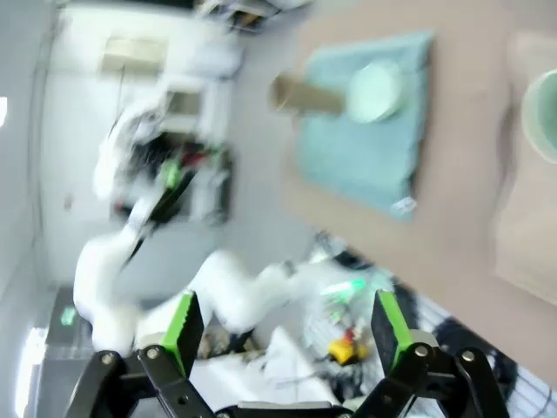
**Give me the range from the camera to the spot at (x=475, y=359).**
3.4 in.

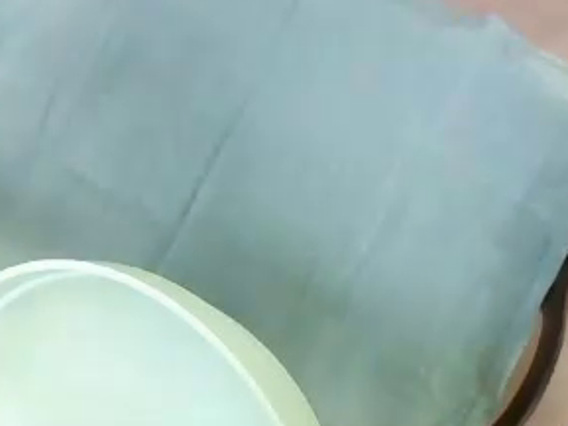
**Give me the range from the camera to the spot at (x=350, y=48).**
15.2 in.

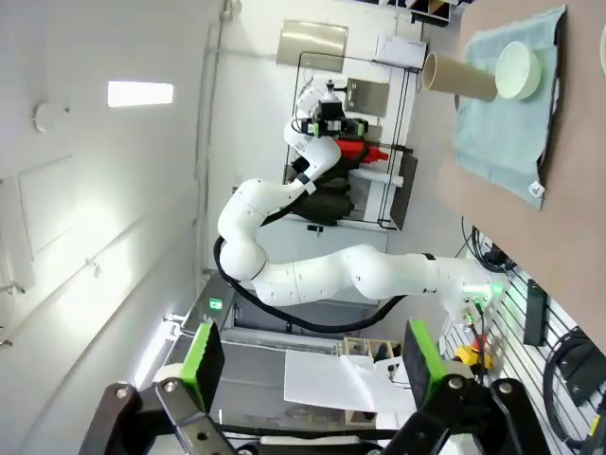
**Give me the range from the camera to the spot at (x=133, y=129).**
89.9 in.

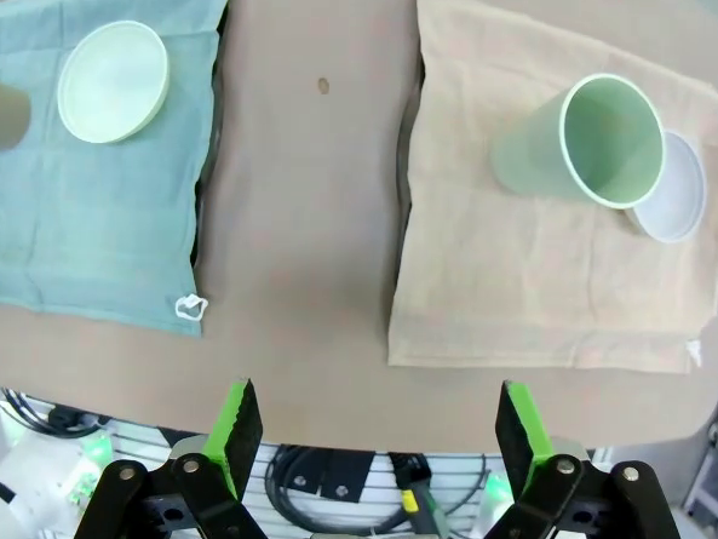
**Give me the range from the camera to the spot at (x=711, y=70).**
15.4 in.

